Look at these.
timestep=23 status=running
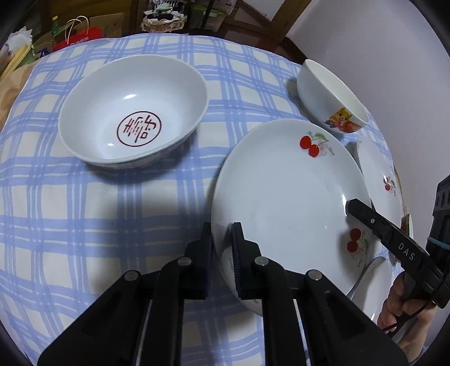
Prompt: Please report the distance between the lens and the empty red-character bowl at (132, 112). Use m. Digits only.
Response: 0.135

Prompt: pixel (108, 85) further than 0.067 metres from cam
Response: yep

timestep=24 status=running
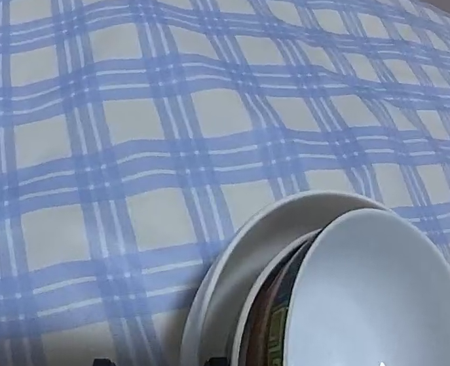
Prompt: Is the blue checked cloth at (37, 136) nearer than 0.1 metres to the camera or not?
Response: nope

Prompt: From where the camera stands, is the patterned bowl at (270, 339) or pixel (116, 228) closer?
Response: patterned bowl at (270, 339)

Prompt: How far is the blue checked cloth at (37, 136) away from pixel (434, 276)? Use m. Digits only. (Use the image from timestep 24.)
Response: 0.202

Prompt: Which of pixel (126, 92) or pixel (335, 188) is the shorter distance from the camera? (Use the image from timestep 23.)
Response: pixel (126, 92)

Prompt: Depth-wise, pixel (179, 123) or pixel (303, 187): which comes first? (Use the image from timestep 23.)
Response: pixel (179, 123)

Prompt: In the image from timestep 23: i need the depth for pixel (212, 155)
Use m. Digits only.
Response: 0.148

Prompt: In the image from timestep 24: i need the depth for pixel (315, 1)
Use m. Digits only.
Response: 0.347

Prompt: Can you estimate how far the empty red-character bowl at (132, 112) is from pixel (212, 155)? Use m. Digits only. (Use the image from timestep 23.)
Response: 0.086

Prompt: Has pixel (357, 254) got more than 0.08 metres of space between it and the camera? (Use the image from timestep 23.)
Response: yep

